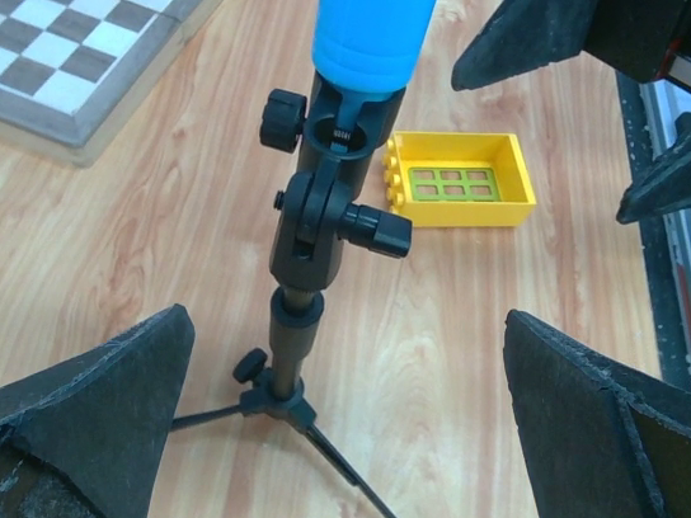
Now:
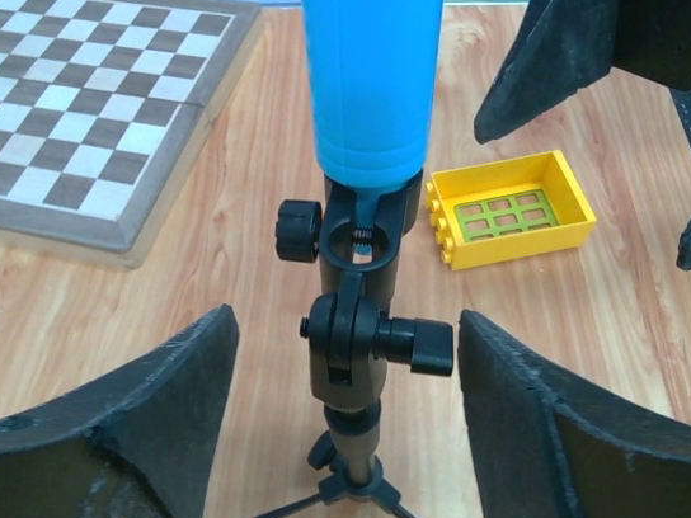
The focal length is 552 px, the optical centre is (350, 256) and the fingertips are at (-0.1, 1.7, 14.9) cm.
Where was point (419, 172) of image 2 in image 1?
[403, 88]
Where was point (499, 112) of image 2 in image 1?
[479, 62]
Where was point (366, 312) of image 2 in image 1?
[339, 193]
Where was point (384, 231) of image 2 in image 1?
[364, 132]
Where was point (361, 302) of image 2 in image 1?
[336, 183]
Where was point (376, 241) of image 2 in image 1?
[353, 143]
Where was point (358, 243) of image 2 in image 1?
[336, 142]
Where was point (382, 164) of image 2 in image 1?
[374, 69]
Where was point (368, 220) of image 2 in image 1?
[350, 122]
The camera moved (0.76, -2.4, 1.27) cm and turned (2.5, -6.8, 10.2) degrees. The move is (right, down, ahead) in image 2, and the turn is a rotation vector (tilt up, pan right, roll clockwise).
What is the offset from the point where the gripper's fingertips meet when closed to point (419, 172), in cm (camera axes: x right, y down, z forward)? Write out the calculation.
Match in image 1: (403, 88)
Lens distortion: small
With the camera's turn undone = (403, 88) rotated by (-2.5, 6.8, -10.2) degrees = (440, 99)
Disparity in y = 99 − 172 = -73 px
Pixels from centre = 99 − 256 = -157 px
Depth = (focal length × move down − pixels from centre × move ahead) ÷ disparity = (552 × (-2.4) − (-157) × 1.27) ÷ (-73) = (-1324.8 − (-199.39)) ÷ (-73) = -1125.41 ÷ (-73) = 15.4 cm
Right of the camera = (x − centre x) × depth ÷ focal length = (419 − 350) × 15.4 ÷ 552 = 1.9 cm
Down from the camera = (y − centre y) × depth ÷ focal length = (172 − 256) × 15.4 ÷ 552 = -2.3 cm
Offset = (right, down, depth) − fingertips = (1.9, -2.3, 15.4) − (-0.1, 1.7, 14.9) = (2.0, -4.0, 0.5) cm
Between the fingers? no
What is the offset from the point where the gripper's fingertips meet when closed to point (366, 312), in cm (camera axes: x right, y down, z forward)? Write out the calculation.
Match in image 1: (339, 193)
Lens distortion: small
With the camera's turn undone = (339, 193) rotated by (-2.5, 6.8, -10.2) degrees = (395, 214)
Disparity in y = 214 − 312 = -98 px
Pixels from centre = 214 − 256 = -42 px
Depth = (focal length × move down − pixels from centre × move ahead) ÷ disparity = (552 × (-2.4) − (-42) × 1.27) ÷ (-98) = (-1324.8 − (-53.34)) ÷ (-98) = -1271.46 ÷ (-98) = 13.0 cm
Right of the camera = (x − centre x) × depth ÷ focal length = (366 − 350) × 13.0 ÷ 552 = 0.4 cm
Down from the camera = (y − centre y) × depth ÷ focal length = (312 − 256) × 13.0 ÷ 552 = 1.3 cm
Offset = (right, down, depth) − fingertips = (0.4, 1.3, 13.0) − (-0.1, 1.7, 14.9) = (0.5, -0.4, -1.9) cm
Between the fingers? maybe
